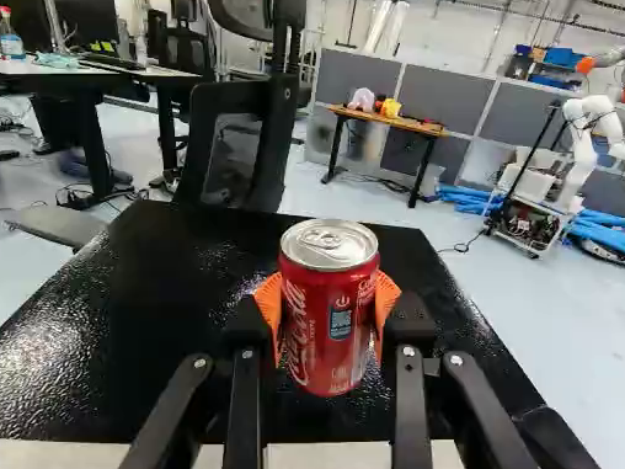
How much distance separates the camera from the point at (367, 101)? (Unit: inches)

Approximately 106.8 inches

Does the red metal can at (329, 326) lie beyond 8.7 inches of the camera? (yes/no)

No

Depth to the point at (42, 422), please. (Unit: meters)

Approximately 0.193 meters

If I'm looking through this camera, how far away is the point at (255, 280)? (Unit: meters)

Approximately 0.348 meters

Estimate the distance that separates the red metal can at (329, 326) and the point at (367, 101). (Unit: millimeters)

Approximately 2904 millimeters

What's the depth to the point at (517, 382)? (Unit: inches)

Approximately 10.4 inches

